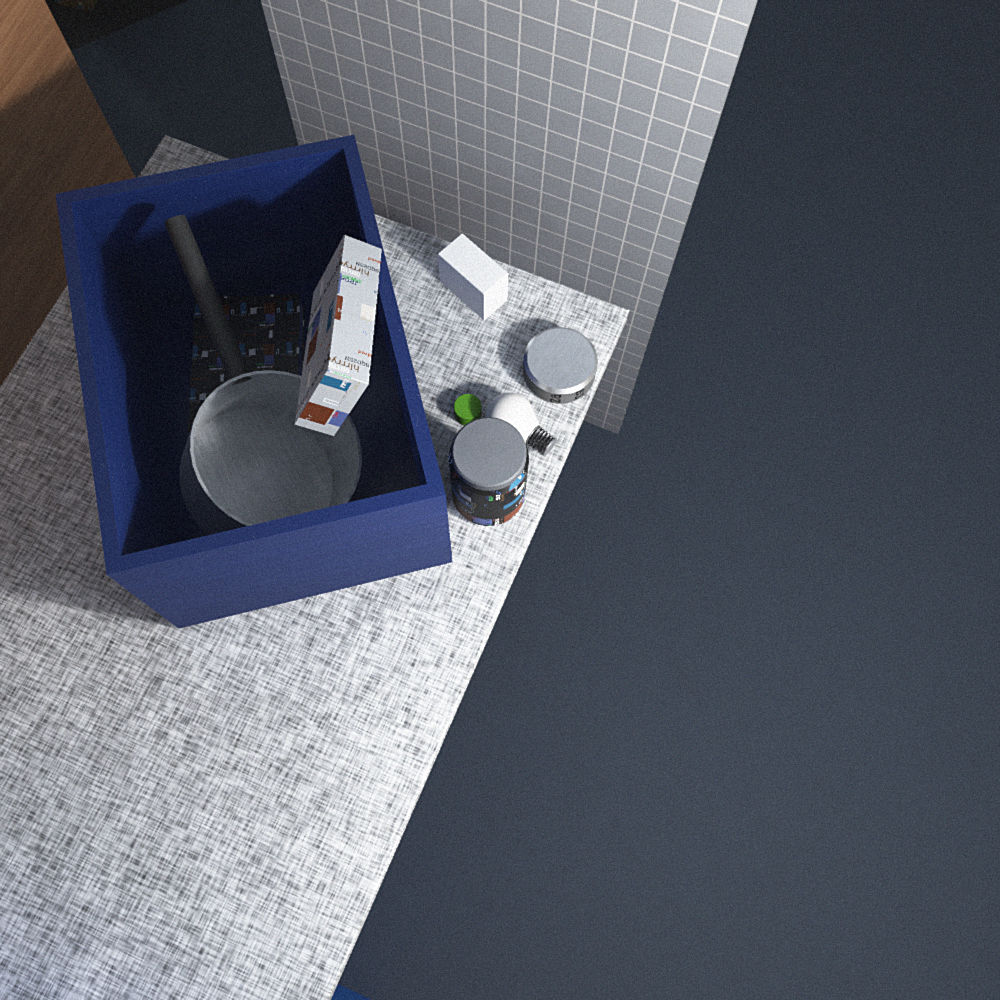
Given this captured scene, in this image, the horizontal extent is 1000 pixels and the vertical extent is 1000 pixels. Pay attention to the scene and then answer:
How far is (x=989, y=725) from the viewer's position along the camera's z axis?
2003 millimetres

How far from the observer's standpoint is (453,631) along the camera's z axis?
1.09 metres

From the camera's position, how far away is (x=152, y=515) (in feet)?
3.37

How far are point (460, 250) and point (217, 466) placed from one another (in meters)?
0.37

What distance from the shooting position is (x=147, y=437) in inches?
42.74

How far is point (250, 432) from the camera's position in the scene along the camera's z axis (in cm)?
109.4

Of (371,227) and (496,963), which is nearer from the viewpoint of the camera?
(371,227)

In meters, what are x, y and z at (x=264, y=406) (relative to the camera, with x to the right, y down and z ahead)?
(-0.255, -0.101, 1.102)

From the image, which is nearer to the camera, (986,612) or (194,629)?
(194,629)

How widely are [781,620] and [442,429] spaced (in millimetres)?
1153

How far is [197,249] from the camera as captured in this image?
1006 millimetres

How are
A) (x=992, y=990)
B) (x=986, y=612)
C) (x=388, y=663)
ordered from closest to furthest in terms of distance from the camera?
(x=388, y=663) → (x=992, y=990) → (x=986, y=612)

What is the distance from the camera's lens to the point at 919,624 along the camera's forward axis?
2.07m

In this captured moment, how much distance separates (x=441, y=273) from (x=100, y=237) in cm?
37.7

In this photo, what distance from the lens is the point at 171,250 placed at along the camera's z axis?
3.634 ft

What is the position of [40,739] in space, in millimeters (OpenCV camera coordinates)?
(-471, 246, 1043)

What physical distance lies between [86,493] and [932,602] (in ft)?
5.46
